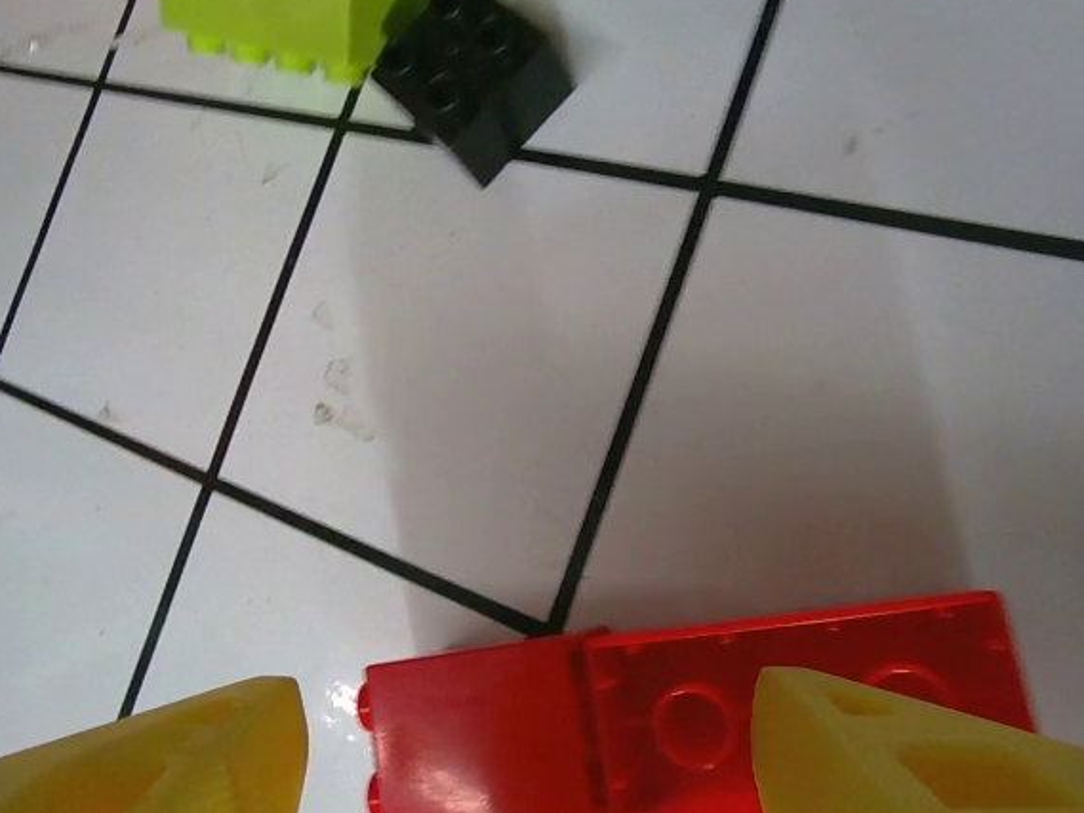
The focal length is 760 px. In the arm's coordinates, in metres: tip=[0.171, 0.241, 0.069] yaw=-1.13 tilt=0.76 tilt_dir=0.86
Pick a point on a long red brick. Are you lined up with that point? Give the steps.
Long red brick: pixel (700, 724)
Going straight down, the gripper lands at: (598, 685)
Error right in the picture ≈ 0.016 m
Error up in the picture ≈ -0.006 m
Picture right, in the arm's axes = (cos(yaw), sin(yaw)) = (cos(-1.13), sin(-1.13)) = (0.427, -0.904)
Picture up, in the arm's axes = (-sin(yaw), cos(yaw)) = (0.904, 0.427)
Move = error right · picture right + error up · picture up = 0.016 · (0.427, -0.904) + (-0.006) · (0.904, 0.427) = (0.001, -0.017) m
Goal = tip + move = (0.171, 0.241) + (0.001, -0.017) = (0.172, 0.224) m
Distance to move = √(0.001² + (-0.017)²) = 0.017 m
Lined up (within 0.02 m)? 0.017 < 0.02, so yes
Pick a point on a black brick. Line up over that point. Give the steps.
Black brick: pixel (473, 69)
Going straight down, the gripper lands at: (598, 685)
Error right in the picture ≈ -0.023 m
Error up in the picture ≈ 0.126 m
Picture right, in the arm's axes = (cos(yaw), sin(yaw)) = (cos(-1.13), sin(-1.13)) = (0.427, -0.904)
Picture up, in the arm's axes = (-sin(yaw), cos(yaw)) = (0.904, 0.427)
Move = error right · picture right + error up · picture up = -0.023 · (0.427, -0.904) + 0.126 · (0.904, 0.427) = (0.104, 0.075) m
Goal = tip + move = (0.171, 0.241) + (0.104, 0.075) = (0.275, 0.316) m
Distance to move = √(0.104² + 0.075²) = 0.128 m
Lined up before the move (within 0.02 m)? 0.128 ≥ 0.02, so no
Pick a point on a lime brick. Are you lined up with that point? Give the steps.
Lime brick: pixel (263, 18)
Going straight down, the gripper lands at: (598, 685)
Error right in the picture ≈ -0.071 m
Error up in the picture ≈ 0.146 m
Picture right, in the arm's axes = (cos(yaw), sin(yaw)) = (cos(-1.13), sin(-1.13)) = (0.427, -0.904)
Picture up, in the arm's axes = (-sin(yaw), cos(yaw)) = (0.904, 0.427)
Move = error right · picture right + error up · picture up = -0.071 · (0.427, -0.904) + 0.146 · (0.904, 0.427) = (0.102, 0.127) m
Goal = tip + move = (0.171, 0.241) + (0.102, 0.127) = (0.273, 0.368) m
Distance to move = √(0.102² + 0.127²) = 0.163 m
Lined up (within 0.02 m)? 0.163 ≥ 0.02, so no
